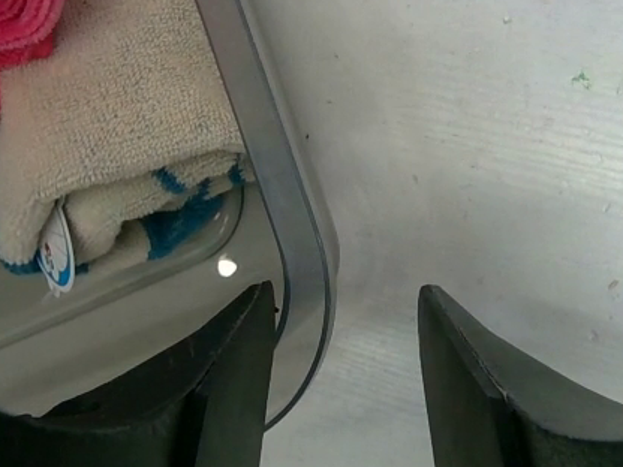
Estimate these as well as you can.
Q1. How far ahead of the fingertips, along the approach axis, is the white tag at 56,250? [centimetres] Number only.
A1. 3.1

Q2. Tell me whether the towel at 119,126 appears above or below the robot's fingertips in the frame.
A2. above

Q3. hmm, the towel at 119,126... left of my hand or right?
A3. left

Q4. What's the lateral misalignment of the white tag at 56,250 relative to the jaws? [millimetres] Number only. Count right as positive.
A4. -92

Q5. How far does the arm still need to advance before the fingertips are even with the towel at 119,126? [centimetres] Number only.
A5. 4.5

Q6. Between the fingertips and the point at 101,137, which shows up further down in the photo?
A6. the fingertips

